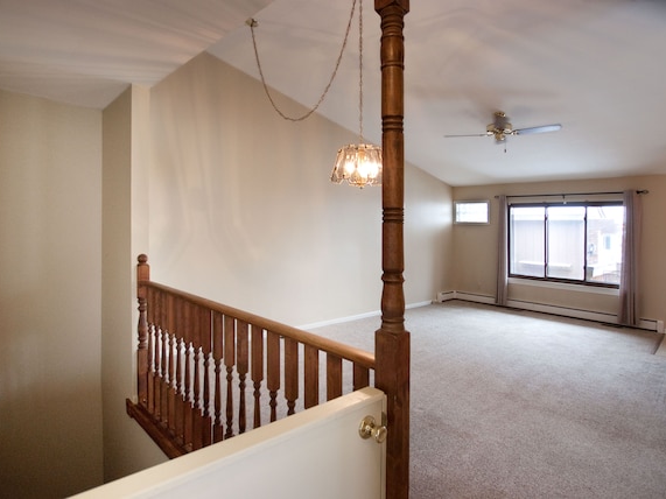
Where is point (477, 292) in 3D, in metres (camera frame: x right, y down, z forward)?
(2.78, 0.82, 7.85)

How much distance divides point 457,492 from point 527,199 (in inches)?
237

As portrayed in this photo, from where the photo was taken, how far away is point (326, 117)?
586 centimetres

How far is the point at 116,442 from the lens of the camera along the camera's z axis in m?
3.48

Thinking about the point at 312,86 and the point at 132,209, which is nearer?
the point at 132,209

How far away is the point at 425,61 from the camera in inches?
159

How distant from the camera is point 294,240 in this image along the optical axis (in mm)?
5486

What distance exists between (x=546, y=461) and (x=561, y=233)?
17.3 feet

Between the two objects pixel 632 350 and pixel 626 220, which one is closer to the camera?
pixel 632 350

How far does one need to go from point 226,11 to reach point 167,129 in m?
2.55

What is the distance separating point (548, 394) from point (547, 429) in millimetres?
695

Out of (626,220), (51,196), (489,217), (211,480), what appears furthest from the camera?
(489,217)

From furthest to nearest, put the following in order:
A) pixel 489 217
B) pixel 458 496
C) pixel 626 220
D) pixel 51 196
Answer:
pixel 489 217, pixel 626 220, pixel 51 196, pixel 458 496

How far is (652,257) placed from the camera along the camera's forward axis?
229 inches

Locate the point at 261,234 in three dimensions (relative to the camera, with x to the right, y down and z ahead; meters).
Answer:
(-0.90, -0.19, 5.12)

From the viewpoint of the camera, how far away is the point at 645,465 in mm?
2566

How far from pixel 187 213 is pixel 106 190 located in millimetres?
1008

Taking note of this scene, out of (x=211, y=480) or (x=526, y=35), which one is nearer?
(x=211, y=480)

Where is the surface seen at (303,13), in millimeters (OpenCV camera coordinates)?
(-268, -2161, 3707)

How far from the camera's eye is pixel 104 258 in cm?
355

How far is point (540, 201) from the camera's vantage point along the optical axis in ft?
23.0

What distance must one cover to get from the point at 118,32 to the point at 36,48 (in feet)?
1.86

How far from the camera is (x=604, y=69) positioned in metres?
3.60
